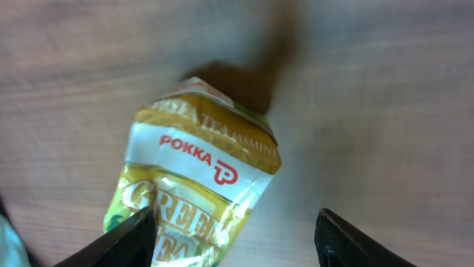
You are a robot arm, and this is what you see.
- aligned with the packet within 4 cm?
= yes
